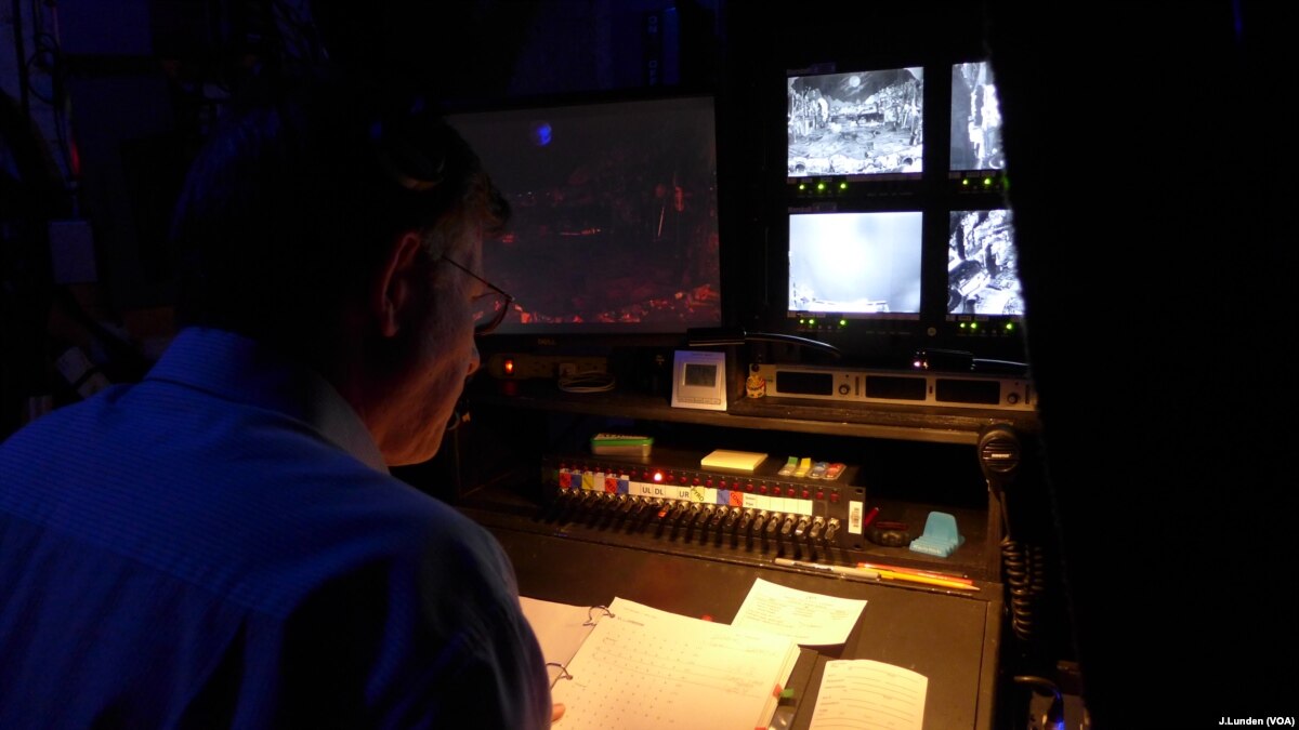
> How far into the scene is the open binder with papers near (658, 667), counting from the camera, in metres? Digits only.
1.12
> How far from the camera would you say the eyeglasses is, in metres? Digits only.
1.38
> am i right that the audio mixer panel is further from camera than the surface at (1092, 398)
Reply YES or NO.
YES
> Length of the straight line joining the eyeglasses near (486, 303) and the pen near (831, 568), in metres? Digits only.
0.54
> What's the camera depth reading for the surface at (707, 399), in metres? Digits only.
1.38
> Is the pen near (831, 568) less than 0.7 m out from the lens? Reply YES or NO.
NO
